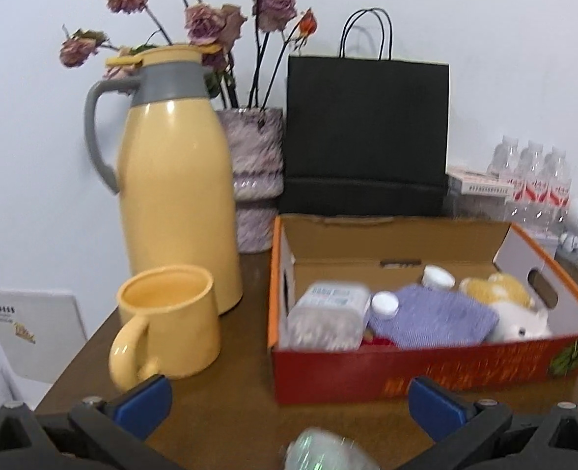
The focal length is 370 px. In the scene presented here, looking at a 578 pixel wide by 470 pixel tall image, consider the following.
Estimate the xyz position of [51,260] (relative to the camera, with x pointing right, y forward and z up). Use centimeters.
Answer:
(-60.5, 78.8, -4.2)

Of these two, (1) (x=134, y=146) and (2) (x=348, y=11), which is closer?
(1) (x=134, y=146)

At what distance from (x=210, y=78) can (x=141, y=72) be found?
0.178m

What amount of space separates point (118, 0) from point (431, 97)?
49.1cm

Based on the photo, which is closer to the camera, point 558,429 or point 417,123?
point 558,429

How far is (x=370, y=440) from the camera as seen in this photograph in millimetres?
240

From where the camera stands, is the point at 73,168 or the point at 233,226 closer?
the point at 233,226

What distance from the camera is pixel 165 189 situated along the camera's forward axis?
0.361m

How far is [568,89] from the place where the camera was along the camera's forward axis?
1.824 feet

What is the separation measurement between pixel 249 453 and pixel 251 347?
0.137 m

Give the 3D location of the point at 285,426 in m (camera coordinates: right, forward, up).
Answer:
(-0.003, 0.258, -0.149)

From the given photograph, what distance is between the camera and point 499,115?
60.1 cm

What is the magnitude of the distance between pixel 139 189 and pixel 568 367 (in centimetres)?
47.7

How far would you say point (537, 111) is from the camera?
58.4 cm

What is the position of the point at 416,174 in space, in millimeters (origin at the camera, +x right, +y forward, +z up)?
(198, 546, 100)

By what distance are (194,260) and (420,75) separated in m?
0.422

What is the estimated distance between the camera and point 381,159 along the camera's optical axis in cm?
55.0

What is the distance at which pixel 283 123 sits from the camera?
1.881 ft

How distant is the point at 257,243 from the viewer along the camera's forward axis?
2.009 feet

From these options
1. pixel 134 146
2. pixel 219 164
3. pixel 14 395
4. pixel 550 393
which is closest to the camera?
pixel 550 393

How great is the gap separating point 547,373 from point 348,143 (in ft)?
1.376

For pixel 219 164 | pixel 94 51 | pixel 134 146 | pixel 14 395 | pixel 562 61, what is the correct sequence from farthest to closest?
1. pixel 14 395
2. pixel 562 61
3. pixel 94 51
4. pixel 219 164
5. pixel 134 146

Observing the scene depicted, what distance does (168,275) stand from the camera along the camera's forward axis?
367mm
